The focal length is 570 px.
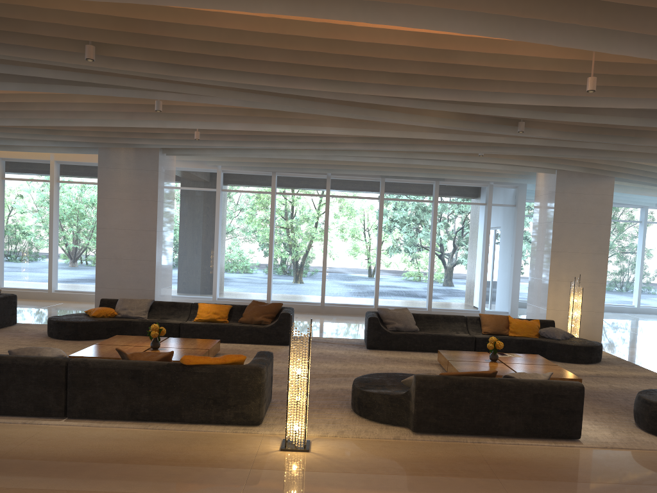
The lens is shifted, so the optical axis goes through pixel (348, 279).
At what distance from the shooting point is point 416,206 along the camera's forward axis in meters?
14.7

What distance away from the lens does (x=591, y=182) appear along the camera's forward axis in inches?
474

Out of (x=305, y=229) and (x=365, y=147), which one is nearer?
(x=365, y=147)

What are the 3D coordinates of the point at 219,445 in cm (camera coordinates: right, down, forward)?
(-113, 147, 502)

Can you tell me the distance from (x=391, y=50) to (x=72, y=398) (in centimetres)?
467

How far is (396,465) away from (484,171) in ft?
32.7

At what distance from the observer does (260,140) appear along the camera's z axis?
1024 cm

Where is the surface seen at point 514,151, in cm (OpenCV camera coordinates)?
(281, -216, 962)

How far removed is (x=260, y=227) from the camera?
47.9 ft

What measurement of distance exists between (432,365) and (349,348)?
5.50ft

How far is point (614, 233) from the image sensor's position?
61.4ft

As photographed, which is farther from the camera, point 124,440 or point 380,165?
point 380,165

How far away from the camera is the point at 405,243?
1471cm

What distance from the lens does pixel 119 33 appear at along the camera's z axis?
18.3ft

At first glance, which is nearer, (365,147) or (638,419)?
(638,419)

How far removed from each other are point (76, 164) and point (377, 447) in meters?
12.4

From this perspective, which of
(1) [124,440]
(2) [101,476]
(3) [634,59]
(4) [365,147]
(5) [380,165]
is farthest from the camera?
(5) [380,165]

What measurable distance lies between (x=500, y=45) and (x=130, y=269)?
8.95 metres

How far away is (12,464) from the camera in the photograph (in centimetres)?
441

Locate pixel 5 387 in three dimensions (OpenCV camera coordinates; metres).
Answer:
(-3.26, 1.03, 5.42)

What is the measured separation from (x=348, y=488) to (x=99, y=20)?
480 cm

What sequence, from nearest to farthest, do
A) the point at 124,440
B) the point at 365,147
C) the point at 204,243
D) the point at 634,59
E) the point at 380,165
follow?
the point at 124,440
the point at 634,59
the point at 365,147
the point at 380,165
the point at 204,243

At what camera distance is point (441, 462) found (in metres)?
4.90
